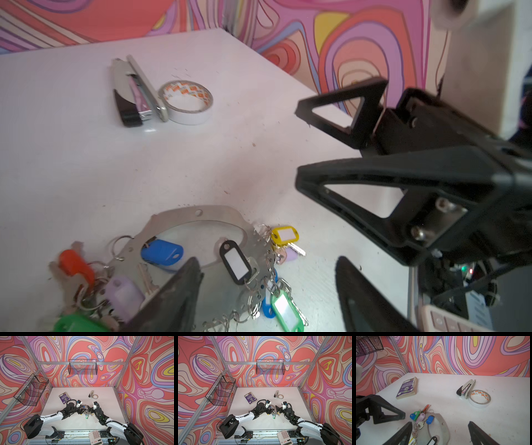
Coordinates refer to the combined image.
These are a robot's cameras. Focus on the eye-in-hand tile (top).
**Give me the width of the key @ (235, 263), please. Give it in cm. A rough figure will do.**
2

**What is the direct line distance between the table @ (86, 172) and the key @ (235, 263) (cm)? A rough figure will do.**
21

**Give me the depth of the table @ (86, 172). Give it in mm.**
232

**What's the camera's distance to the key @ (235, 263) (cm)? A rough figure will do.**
22

